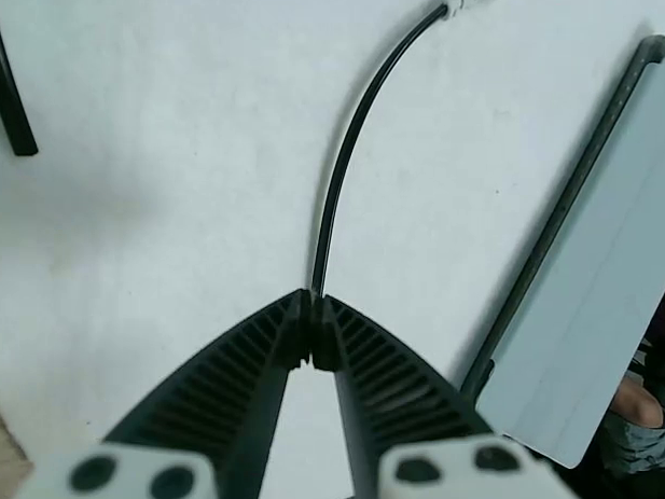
Q: Is pixel 623,78 further away from the camera than pixel 230,345? True or false?
A: true
